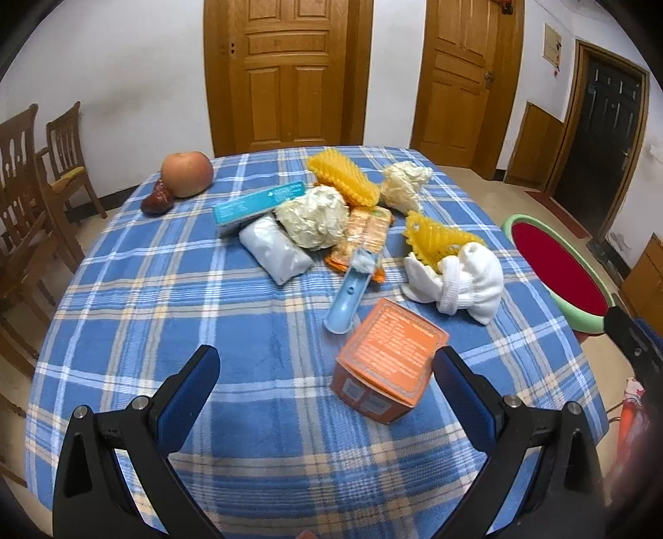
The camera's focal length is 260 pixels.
Q: Now find how far the spot at pixel (x=338, y=329) is from the spot at pixel (x=381, y=136). Report lengths in cm. Format: JSON
A: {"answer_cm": 170.2}
Q: Tell me if the spot at pixel (x=358, y=383) is farther away than the spot at pixel (x=300, y=158). Format: JSON
A: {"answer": false}
Q: Compare the depth of the spot at pixel (x=229, y=154) and the spot at pixel (x=338, y=329). Which is farther? Format: JSON
A: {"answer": "spot at pixel (x=229, y=154)"}
Q: Say how far the spot at pixel (x=280, y=479) is from the spot at pixel (x=117, y=293). Report lengths in cm. Format: JSON
A: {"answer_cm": 21.5}
